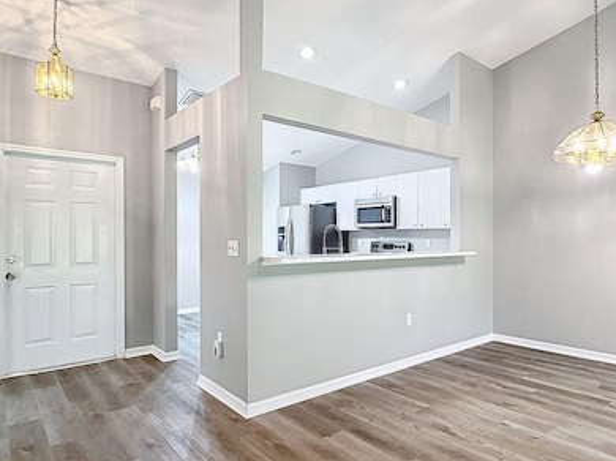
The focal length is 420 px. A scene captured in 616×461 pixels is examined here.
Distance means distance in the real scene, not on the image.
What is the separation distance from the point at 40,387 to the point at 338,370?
2.59 metres

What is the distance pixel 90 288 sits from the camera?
4630 millimetres

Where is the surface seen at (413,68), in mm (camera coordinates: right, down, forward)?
(1259, -1889, 4856)

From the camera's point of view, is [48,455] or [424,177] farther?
[424,177]

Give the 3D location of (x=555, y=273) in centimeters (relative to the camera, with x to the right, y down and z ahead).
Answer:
(286, 50, 455)

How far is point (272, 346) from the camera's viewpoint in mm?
3255

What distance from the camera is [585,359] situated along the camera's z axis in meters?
4.24

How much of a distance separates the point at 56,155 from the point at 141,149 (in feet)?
2.59

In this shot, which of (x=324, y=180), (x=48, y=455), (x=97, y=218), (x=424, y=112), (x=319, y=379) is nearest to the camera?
(x=48, y=455)

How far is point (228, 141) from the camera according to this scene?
344 centimetres

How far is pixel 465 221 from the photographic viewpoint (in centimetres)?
482

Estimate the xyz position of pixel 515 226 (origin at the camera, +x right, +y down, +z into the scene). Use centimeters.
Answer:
(258, -5, 493)

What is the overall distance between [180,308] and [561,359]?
229 inches

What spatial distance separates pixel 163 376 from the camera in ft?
13.5

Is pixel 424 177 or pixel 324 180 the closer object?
pixel 424 177

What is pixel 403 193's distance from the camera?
5665 mm

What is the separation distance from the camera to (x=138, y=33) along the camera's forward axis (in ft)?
12.8

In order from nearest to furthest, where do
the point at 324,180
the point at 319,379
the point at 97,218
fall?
the point at 319,379 < the point at 97,218 < the point at 324,180

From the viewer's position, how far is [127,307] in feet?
15.7

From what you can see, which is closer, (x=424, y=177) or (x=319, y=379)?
(x=319, y=379)

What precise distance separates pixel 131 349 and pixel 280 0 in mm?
3807

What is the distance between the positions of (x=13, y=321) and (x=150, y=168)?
195 centimetres

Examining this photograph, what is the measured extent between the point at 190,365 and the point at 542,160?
14.8ft
